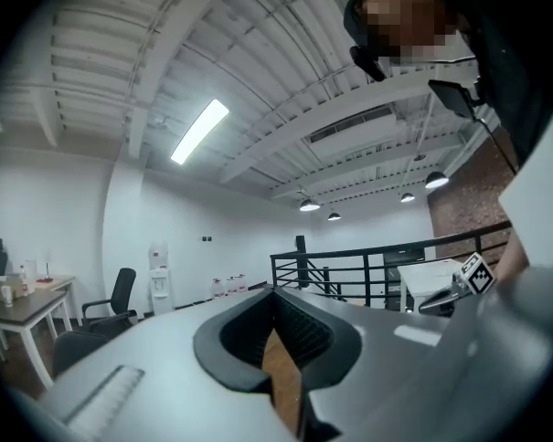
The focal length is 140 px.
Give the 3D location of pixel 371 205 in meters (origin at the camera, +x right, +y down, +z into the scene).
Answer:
(3.753, -0.644, 4.831)

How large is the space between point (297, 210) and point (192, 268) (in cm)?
439.1

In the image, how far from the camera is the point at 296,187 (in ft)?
12.222

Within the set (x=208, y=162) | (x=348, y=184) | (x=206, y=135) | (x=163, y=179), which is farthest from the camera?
(x=348, y=184)

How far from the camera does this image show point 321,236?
19.630 ft

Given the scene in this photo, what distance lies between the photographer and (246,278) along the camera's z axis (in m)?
3.118

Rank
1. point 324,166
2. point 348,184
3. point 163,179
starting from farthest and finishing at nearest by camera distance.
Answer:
point 348,184, point 324,166, point 163,179

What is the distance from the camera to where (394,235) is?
13.978 feet

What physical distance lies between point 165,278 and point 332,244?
5.714 meters

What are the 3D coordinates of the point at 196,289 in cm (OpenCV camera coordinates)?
(-145.9, 125.0, 217.0)

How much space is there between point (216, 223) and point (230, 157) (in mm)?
1378

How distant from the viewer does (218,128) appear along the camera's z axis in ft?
5.843

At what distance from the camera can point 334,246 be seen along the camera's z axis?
557.9 centimetres

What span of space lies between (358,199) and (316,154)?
157.91 inches

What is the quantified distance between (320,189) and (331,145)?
9.161ft

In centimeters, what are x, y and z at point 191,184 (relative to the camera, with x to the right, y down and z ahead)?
(-165.9, -71.3, 241.1)

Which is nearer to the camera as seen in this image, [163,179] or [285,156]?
[163,179]

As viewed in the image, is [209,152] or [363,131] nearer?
[363,131]

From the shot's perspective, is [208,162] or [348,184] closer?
[208,162]

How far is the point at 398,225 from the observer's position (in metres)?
4.207

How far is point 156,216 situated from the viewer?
184.2 cm

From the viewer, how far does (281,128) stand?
189.6 cm

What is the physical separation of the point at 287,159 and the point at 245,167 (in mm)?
969
